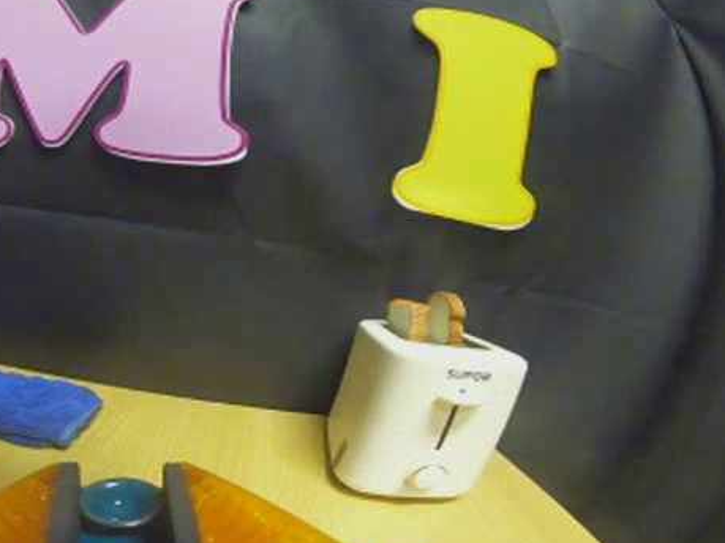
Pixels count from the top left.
The estimated depth of the glossy domed teacup lid @ [119, 529] from the camera is 3.7 inches.
The depth at the spot at pixel [82, 258] is 17.5 inches.
The spot at pixel [349, 370] appears at a camera distance of 19.6 inches.
In camera coordinates, the spot at pixel [341, 270] has a depth of 20.9 inches.
Ranking the spot at pixel [220, 493] and the spot at pixel [33, 57] by depth, the farther comes out as the spot at pixel [33, 57].
Relative to the camera, the spot at pixel [2, 67] sits at a depth of 14.4 inches.
The depth of the spot at pixel [311, 256] is 20.4 inches.
